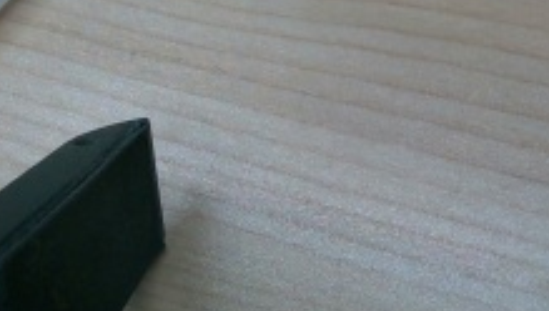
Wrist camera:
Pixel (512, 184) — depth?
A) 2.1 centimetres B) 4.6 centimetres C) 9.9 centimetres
C
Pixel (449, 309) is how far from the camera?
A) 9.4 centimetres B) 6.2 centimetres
A
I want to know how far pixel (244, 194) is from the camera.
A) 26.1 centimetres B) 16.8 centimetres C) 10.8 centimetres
C
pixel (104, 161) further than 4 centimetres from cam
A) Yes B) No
A
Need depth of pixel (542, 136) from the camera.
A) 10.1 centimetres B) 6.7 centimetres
A
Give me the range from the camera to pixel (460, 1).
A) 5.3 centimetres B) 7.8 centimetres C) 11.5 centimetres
C
